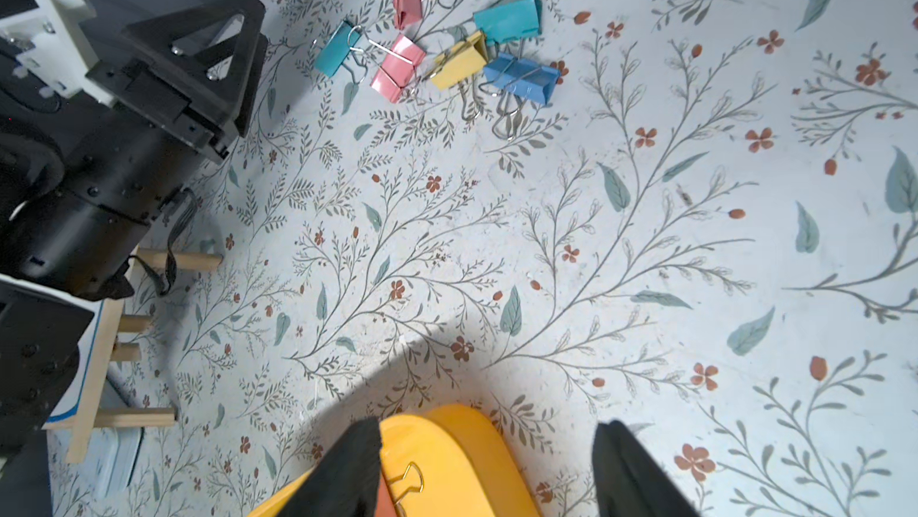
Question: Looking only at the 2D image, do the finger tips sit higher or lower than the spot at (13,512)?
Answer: higher

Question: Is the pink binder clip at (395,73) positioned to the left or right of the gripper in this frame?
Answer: left

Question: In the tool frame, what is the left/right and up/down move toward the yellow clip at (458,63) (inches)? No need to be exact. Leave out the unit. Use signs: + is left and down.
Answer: (1, -2)

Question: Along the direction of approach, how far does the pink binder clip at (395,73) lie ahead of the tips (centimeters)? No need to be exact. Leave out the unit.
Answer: 30

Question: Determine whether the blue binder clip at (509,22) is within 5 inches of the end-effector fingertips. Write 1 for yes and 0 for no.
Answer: 0

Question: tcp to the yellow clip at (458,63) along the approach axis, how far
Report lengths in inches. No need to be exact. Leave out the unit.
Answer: 10

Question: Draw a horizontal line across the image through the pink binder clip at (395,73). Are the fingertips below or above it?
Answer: below

